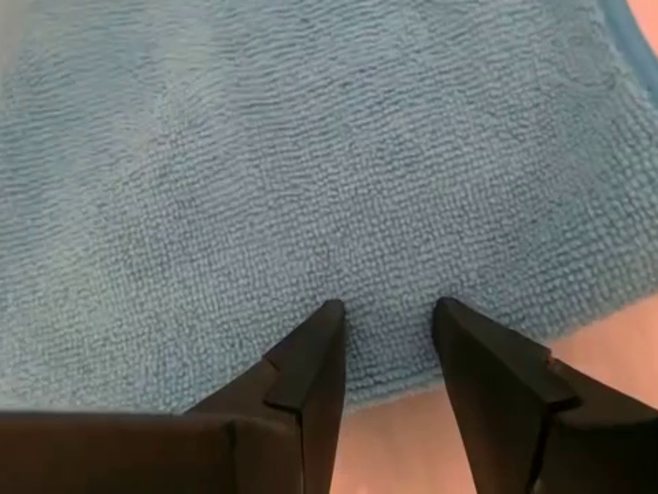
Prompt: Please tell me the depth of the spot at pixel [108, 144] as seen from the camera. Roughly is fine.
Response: roughly 0.14 m

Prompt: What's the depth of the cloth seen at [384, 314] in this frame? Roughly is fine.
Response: roughly 0.11 m

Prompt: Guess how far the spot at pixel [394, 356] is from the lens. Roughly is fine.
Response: roughly 0.11 m

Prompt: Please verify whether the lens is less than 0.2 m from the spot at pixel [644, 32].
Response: yes

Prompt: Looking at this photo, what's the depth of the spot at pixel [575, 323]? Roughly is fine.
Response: roughly 0.10 m

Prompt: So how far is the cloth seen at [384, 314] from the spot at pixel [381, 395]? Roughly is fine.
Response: roughly 0.02 m

